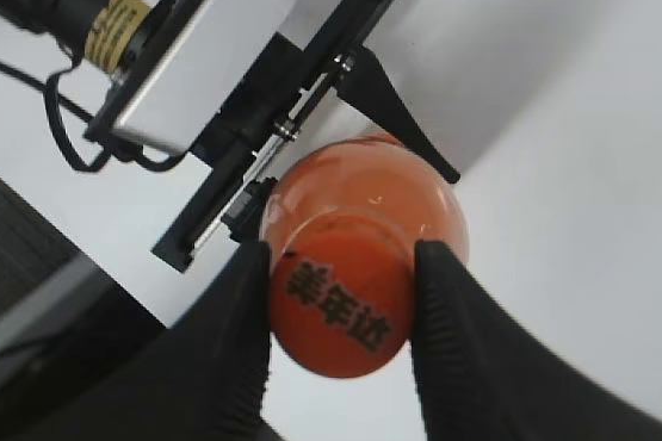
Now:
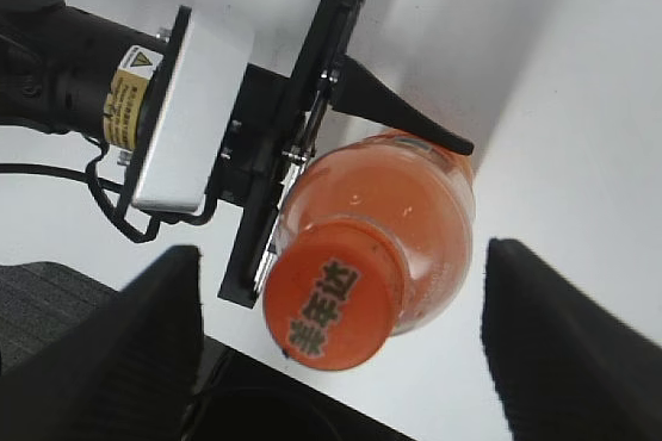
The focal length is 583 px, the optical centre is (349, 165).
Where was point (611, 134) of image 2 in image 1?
[584, 197]
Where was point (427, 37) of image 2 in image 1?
[436, 52]
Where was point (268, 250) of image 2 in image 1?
[220, 219]
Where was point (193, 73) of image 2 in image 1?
[220, 15]
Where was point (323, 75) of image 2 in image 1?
[337, 59]
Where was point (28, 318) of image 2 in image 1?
out of view
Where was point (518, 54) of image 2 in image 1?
[519, 95]
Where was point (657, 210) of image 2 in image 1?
[606, 282]
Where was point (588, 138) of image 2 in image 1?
[562, 196]
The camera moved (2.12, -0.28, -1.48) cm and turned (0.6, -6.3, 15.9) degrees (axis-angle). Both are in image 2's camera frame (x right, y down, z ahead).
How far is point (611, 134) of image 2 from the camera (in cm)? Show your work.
Match in image 1: (584, 197)
Lens distortion: small
With the camera's turn undone = (584, 197) rotated by (-0.6, 6.3, -15.9) degrees = (662, 127)
Shift in x = 662 - 611 = 51 px
Pixels from centre = 662 - 349 = 313 px
Depth = (focal length * move right - pixels from centre * move ahead) / shift = (583 * 2.12 - 313 * (-1.48)) / 51 = (1235.96 - (-463.24)) / 51 = 1699.2 / 51 = 33.3 cm
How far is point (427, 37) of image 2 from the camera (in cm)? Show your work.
Match in image 1: (436, 52)
Lens distortion: small
With the camera's turn undone = (436, 52) rotated by (-0.6, 6.3, -15.9) degrees = (467, 27)
Shift in x = 467 - 427 = 40 px
Pixels from centre = 467 - 349 = 118 px
Depth = (focal length * move right - pixels from centre * move ahead) / shift = (583 * 2.12 - 118 * (-1.48)) / 40 = (1235.96 - (-174.64)) / 40 = 1410.6 / 40 = 35.3 cm
